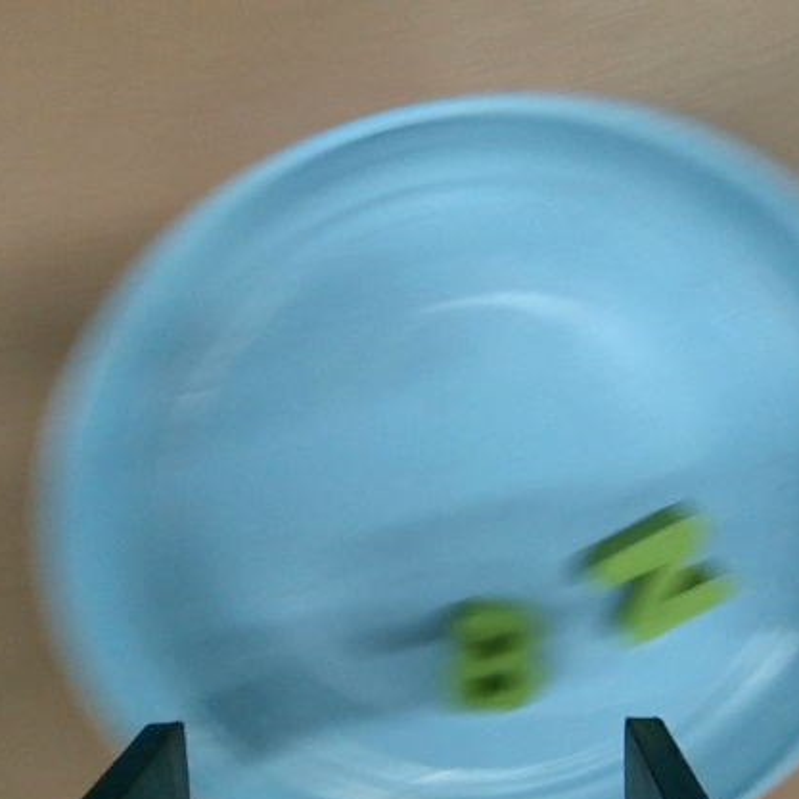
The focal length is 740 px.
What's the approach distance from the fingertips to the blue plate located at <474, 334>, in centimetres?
1.6
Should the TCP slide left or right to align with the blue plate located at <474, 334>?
right
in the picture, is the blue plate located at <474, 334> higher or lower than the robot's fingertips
higher
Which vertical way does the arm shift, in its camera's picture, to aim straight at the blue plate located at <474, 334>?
up
